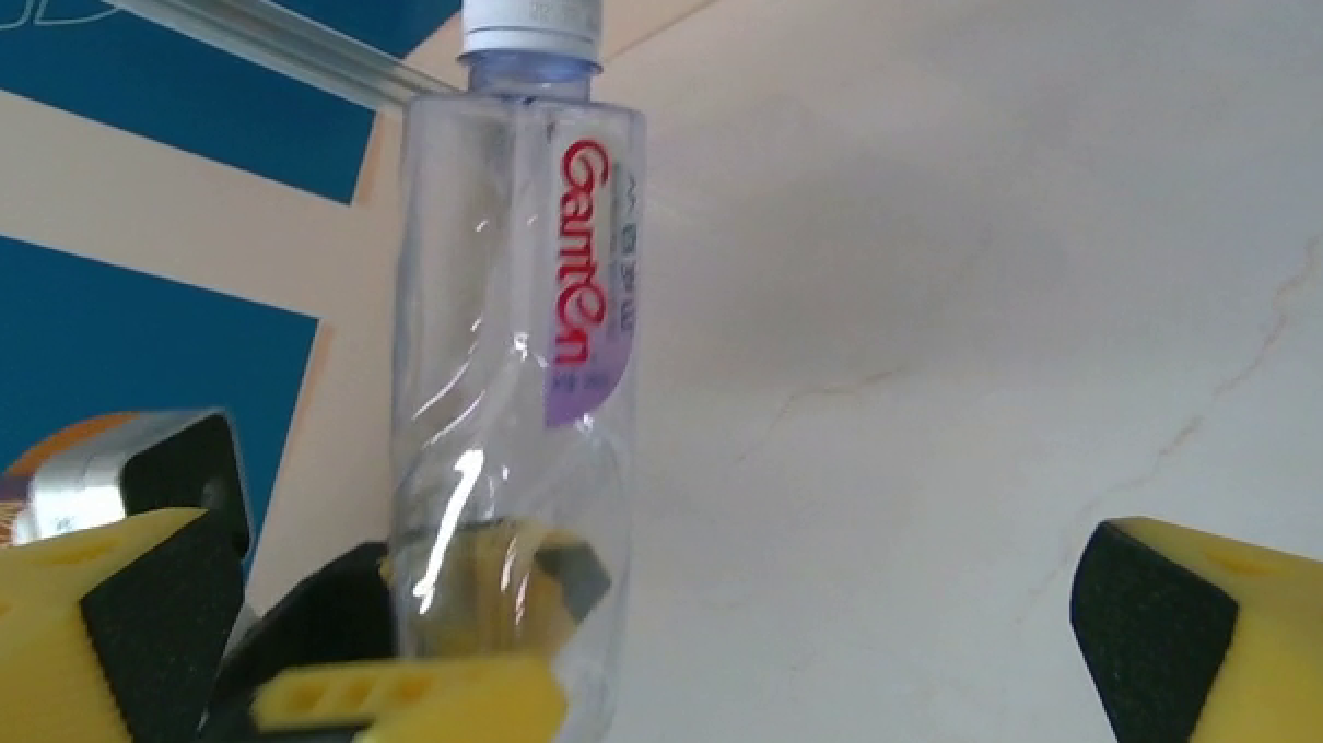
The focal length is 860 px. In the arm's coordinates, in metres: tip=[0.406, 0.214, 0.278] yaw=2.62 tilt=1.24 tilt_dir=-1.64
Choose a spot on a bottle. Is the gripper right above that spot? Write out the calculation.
Bottle: at (521, 339)
Where the gripper would land: below the picture
Gap right in the picture: about -0.075 m
Gap up in the picture: about 0.060 m
Picture right, in the arm's axes = (cos(yaw), sin(yaw)) = (cos(2.62), sin(2.62)) = (-0.867, 0.498)
Picture up, in the arm's axes = (-sin(yaw), cos(yaw)) = (-0.498, -0.867)
Move = gap right * picture right + gap up * picture up = -0.075 * (-0.867, 0.498) + 0.060 * (-0.498, -0.867) = (0.035, -0.089) m
New position = tip + move = (0.406, 0.214) + (0.035, -0.089) = (0.441, 0.125) m
Distance to move = sqrt(0.035^2 + (-0.089)^2) = 0.096 m
Lined up (within 0.02 m)? 0.096 >= 0.02, so no
